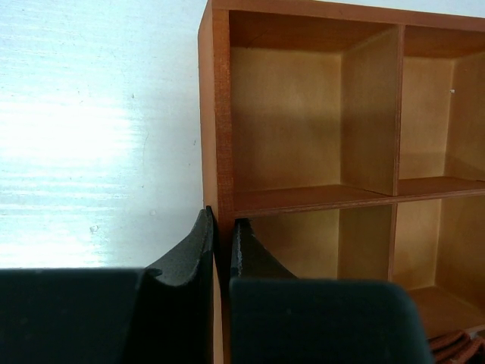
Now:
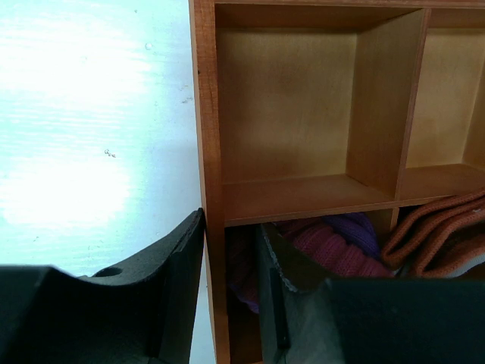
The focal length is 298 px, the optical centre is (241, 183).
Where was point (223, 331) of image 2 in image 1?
moved
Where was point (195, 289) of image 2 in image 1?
on the gripper
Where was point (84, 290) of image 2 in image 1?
on the gripper
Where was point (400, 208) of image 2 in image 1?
moved
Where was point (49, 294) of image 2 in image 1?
on the gripper
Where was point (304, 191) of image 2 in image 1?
moved
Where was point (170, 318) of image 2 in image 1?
on the gripper
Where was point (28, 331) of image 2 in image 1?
on the gripper
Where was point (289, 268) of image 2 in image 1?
on the gripper
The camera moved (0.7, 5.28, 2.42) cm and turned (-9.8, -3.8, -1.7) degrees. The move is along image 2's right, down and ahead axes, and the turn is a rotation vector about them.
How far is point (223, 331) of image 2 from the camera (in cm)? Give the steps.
In image 1: it moved, so can't triangulate
Depth: about 14.6 cm
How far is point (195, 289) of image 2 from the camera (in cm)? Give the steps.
In image 1: it moves with the camera, so can't triangulate
Depth: about 13.0 cm
